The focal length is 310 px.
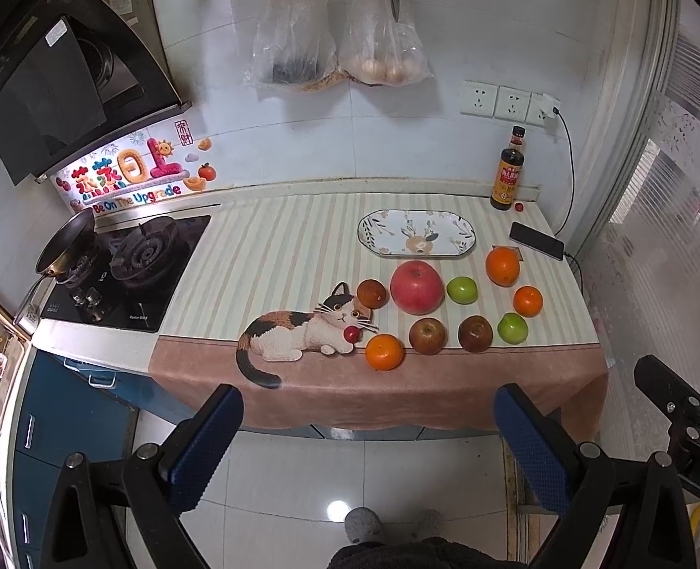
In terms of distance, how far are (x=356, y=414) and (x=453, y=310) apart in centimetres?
28.2

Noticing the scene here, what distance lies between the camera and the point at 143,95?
0.498 meters

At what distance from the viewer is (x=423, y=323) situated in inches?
19.74

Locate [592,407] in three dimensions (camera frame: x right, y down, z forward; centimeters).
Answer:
(56.3, 28.4, 50.0)

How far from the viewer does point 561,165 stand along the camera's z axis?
0.683 metres

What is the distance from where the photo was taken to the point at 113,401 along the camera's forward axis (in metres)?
1.034

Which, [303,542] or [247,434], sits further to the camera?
[247,434]

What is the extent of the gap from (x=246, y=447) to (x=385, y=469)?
0.596 m

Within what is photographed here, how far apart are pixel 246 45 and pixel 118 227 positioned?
831 millimetres

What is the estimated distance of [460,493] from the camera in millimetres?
936

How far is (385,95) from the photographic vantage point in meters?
0.618

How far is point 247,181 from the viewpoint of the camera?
0.840 m

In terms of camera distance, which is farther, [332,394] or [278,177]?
[278,177]

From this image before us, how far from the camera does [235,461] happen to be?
1.091 m

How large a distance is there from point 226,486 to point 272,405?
866 millimetres

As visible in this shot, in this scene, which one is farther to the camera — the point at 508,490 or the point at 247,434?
the point at 247,434

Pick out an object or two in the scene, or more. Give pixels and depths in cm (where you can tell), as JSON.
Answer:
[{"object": "soy sauce bottle", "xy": [508, 172], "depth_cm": 67.0}, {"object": "gas hob", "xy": [132, 267], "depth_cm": 71.6}, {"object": "pan", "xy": [65, 252]}, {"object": "oval deer-print plate", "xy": [460, 249], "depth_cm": 66.4}, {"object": "small red fruit", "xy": [518, 207], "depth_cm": 75.4}, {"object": "big red apple", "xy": [416, 287], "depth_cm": 54.1}]

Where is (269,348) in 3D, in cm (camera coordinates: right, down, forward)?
(-15.5, 12.1, 56.2)
